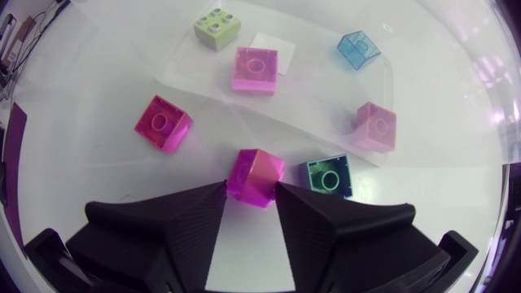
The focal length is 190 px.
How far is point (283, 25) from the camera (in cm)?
16.8
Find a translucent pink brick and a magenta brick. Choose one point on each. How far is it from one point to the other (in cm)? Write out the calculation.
Translucent pink brick: at (254, 69), depth: about 12.9 cm
Magenta brick: at (256, 174), depth: about 10.9 cm
Offset in the image plane: about 7.1 cm
Depth offset = 12.9 - 10.9 = 2.0 cm
Total distance = sqrt(offset in the image plane^2 + depth offset^2) = sqrt(7.1^2 + 2.0^2) = 7.4 cm
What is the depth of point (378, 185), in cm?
13.4
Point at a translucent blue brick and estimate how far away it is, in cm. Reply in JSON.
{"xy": [357, 49], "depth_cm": 13.5}
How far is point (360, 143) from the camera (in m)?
0.132
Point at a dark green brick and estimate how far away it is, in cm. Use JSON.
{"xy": [330, 177], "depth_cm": 11.8}
